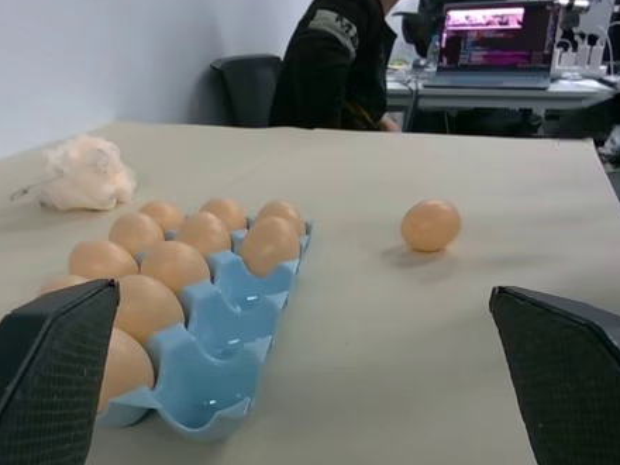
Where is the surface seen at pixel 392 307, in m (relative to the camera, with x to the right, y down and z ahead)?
(0.051, 0.048, 0.357)

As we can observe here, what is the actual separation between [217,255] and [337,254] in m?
0.122

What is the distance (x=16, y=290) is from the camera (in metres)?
0.388

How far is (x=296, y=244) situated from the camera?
380 mm

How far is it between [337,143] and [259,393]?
2.005 feet

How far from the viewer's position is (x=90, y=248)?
1.084 ft

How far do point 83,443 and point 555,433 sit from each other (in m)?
0.072

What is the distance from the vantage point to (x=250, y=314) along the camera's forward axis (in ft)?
0.963

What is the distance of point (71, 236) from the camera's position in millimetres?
492

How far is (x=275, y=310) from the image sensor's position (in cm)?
30.8

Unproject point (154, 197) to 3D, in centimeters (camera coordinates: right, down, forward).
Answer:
(-16.9, -3.7, 59.3)

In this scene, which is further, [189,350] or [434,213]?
[434,213]

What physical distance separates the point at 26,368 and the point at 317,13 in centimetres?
114.1

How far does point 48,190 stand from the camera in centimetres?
55.5

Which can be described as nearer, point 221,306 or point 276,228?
point 221,306

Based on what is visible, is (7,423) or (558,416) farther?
(558,416)

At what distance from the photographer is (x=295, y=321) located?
0.343 m

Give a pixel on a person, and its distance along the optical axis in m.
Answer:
(358,31), 1.123 m
